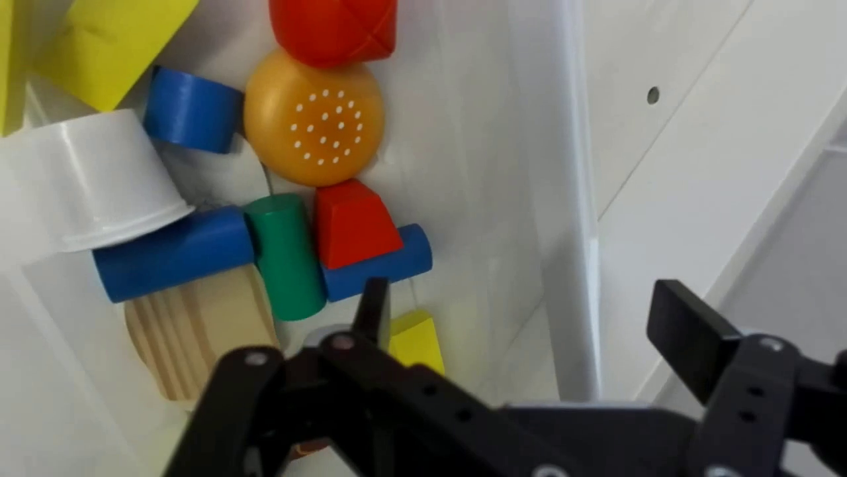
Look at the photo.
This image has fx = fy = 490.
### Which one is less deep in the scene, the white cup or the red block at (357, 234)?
The white cup

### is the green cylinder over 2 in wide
No

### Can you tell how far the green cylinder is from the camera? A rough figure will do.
9 in

